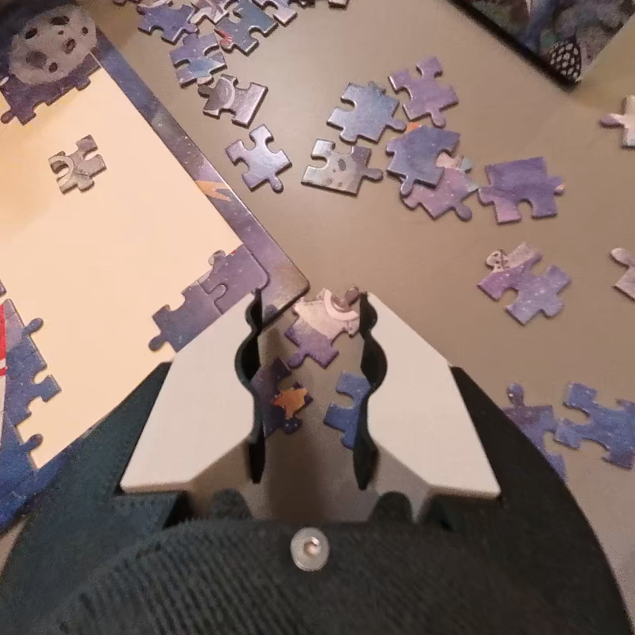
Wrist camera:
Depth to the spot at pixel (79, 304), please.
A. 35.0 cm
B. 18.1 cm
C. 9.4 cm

B. 18.1 cm

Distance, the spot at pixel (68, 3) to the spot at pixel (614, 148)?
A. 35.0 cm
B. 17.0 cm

A. 35.0 cm

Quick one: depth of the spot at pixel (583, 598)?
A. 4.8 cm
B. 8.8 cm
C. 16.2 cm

A. 4.8 cm

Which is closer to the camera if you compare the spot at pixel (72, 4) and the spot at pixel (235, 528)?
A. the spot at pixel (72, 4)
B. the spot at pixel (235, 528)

B. the spot at pixel (235, 528)

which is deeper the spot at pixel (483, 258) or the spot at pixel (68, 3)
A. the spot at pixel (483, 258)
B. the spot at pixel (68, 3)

B. the spot at pixel (68, 3)

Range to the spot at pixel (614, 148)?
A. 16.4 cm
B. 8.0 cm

A. 16.4 cm

